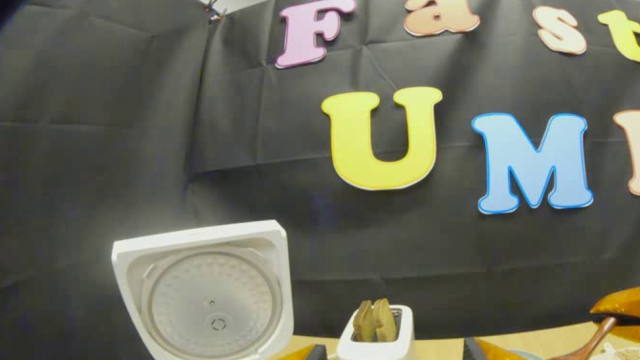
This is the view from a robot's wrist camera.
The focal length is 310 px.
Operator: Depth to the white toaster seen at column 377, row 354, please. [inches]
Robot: 17.5 inches
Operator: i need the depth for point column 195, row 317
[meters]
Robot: 0.383 meters
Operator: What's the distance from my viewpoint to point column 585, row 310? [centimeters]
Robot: 57.6 centimeters
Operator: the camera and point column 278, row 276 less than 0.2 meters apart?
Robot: no
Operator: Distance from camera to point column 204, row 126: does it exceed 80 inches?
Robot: no
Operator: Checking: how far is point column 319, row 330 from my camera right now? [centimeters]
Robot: 88.8 centimeters
